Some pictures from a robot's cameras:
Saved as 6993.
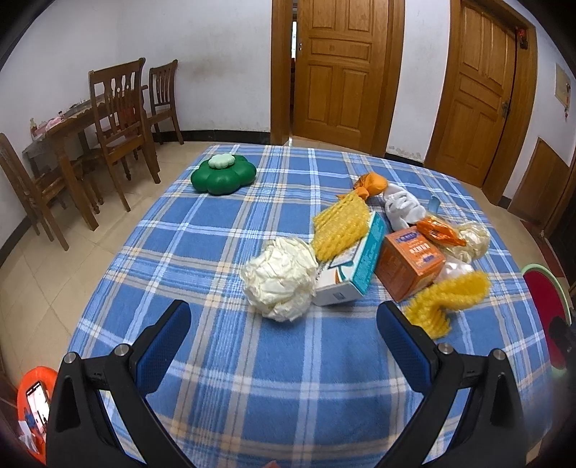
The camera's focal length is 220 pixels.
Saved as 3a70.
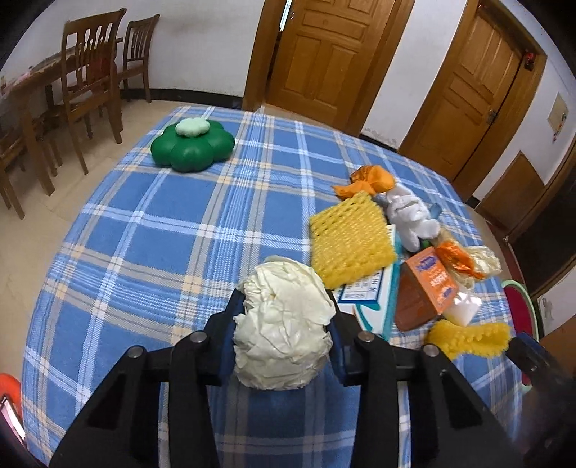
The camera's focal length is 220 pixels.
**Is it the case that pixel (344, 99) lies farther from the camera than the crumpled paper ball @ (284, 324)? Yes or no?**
yes

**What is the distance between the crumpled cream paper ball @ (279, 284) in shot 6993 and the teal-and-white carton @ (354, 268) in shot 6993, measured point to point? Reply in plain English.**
A string stretched from the crumpled cream paper ball @ (279, 284) in shot 6993 to the teal-and-white carton @ (354, 268) in shot 6993 would measure 5.2 centimetres.

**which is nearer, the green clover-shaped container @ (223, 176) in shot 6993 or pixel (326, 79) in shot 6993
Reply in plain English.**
Comparing how far the green clover-shaped container @ (223, 176) in shot 6993 and pixel (326, 79) in shot 6993 are from the camera, the nearer is the green clover-shaped container @ (223, 176) in shot 6993.

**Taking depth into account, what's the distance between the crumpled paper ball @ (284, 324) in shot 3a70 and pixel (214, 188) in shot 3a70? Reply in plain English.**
The actual distance between the crumpled paper ball @ (284, 324) in shot 3a70 and pixel (214, 188) in shot 3a70 is close to 15.9 centimetres.

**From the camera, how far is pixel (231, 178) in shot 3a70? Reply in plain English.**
From the lens, pixel (231, 178) in shot 3a70 is about 21.5 centimetres away.

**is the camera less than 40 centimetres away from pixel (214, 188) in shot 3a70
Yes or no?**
yes

